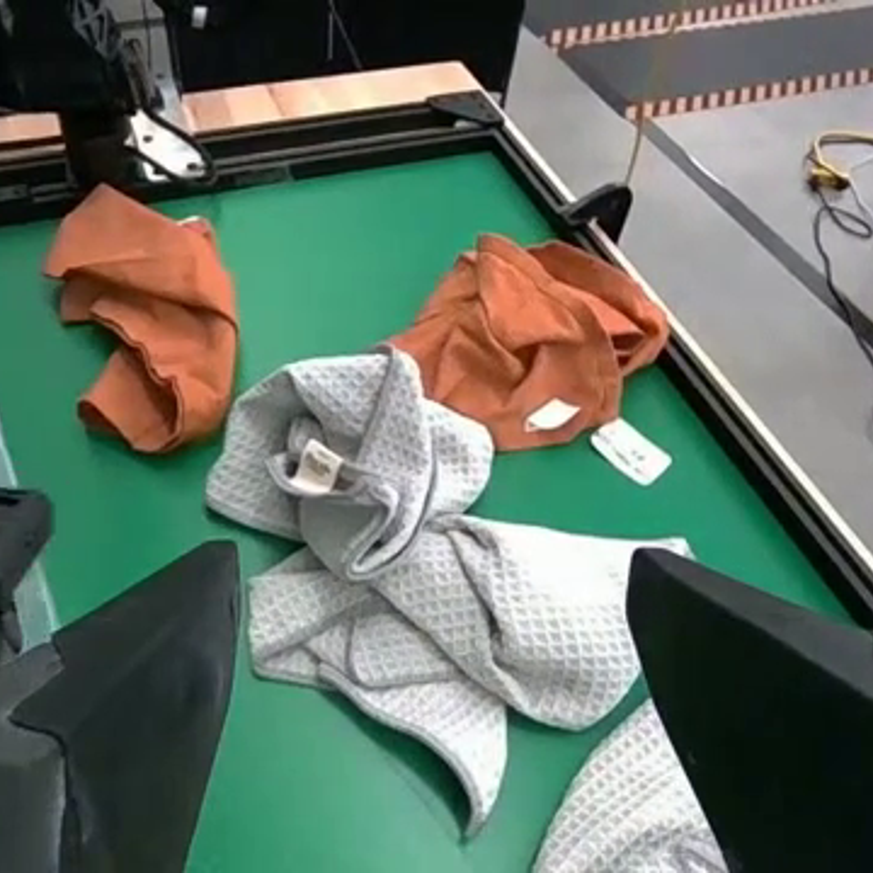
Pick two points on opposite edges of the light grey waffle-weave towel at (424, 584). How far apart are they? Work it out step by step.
Actual size: about 26.5 cm
Edge pixels: (224, 450), (609, 708)
Size in the image = sqrt((609 - 224)^2 + (708 - 450)^2) = 463 px
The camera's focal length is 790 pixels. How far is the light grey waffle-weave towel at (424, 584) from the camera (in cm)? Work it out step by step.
Distance = focal length * actual size / size in the image = 790 * 26.5 / 463 = 45.2 cm
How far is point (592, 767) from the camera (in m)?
0.404
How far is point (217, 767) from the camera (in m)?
0.402
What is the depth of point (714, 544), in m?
0.507
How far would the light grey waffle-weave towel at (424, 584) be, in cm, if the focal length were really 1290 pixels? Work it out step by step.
Distance = focal length * actual size / size in the image = 1290 * 26.5 / 463 = 73.8 cm
